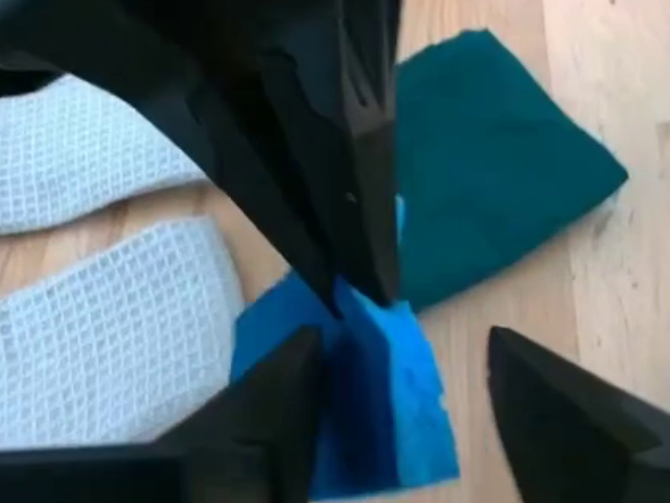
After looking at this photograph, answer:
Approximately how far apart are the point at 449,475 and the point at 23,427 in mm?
226

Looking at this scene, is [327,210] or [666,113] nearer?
[327,210]

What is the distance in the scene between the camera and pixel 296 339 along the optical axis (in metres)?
0.10

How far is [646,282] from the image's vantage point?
218 millimetres

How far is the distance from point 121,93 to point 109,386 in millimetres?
181

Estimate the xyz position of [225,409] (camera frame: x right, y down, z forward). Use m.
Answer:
(-0.014, 0.021, 0.068)

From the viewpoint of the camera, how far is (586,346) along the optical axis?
8.44 inches

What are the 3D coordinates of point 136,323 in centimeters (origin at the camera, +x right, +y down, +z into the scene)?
(-9.3, 3.4, 24.6)

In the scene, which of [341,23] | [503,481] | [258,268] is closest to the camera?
[341,23]

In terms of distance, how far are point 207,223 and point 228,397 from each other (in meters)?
0.20

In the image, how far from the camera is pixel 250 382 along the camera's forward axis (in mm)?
76

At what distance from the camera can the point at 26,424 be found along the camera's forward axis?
0.24m

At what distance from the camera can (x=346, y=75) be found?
8.1 cm

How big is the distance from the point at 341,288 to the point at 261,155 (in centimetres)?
2.9

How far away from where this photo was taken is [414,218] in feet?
0.76

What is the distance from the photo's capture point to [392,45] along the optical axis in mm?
100

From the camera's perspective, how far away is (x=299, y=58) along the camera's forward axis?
8.1cm

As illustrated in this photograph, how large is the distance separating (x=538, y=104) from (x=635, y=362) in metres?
0.12

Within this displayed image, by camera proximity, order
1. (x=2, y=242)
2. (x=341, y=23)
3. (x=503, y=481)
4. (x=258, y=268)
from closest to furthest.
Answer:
(x=341, y=23)
(x=503, y=481)
(x=258, y=268)
(x=2, y=242)

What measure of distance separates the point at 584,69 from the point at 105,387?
0.932 feet

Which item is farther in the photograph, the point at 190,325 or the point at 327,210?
the point at 190,325

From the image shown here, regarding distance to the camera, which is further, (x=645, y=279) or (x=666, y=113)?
(x=666, y=113)

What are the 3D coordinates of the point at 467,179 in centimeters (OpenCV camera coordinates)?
(6.0, -3.3, 23.2)
